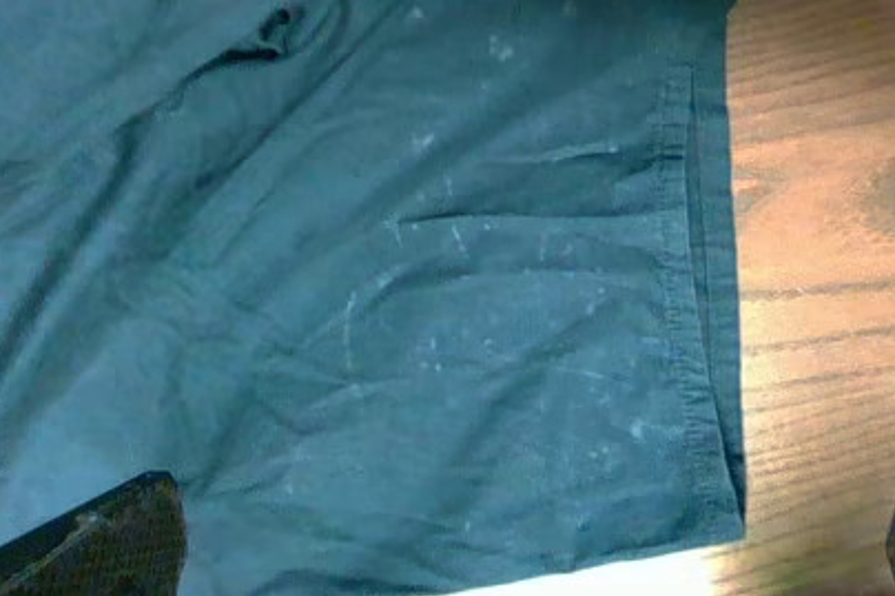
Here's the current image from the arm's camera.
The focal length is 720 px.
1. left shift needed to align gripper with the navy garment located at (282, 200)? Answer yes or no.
yes
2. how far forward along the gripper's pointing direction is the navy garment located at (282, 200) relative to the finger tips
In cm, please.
22.8 centimetres
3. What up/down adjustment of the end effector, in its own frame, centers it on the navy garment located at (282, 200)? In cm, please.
down: 3.2 centimetres
